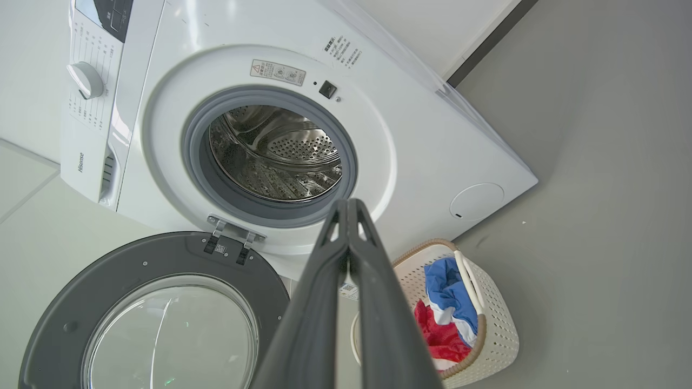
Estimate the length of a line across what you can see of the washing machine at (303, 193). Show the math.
Physical size ≈ 94.1 cm
Edges: (81, 193), (520, 193)
Apparent size = 520 - 81 = 439 px
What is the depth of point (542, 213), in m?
0.540
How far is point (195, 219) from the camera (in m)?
0.623
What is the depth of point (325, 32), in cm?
36.1
